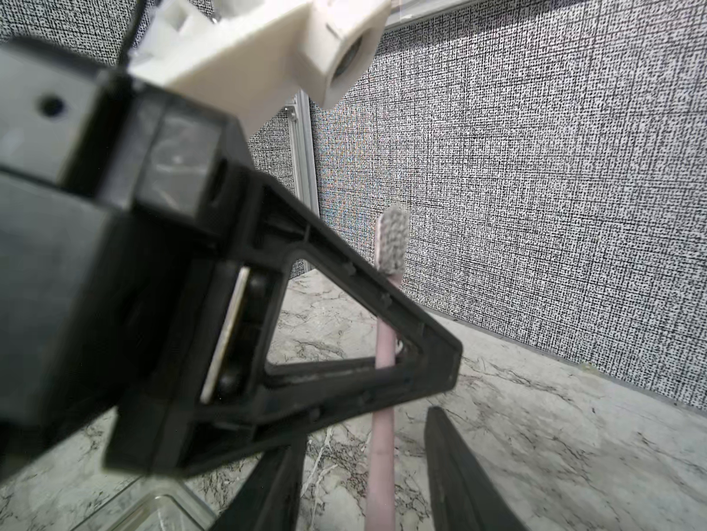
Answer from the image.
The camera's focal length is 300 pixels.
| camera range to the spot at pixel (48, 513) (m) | 0.305 |
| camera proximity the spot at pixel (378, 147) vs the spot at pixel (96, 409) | spot at pixel (96, 409) |
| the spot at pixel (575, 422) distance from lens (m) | 0.345 |
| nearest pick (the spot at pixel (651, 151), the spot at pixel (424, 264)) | spot at pixel (651, 151) |
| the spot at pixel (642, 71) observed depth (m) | 0.303 |
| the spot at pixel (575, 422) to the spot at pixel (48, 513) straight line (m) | 0.562 |
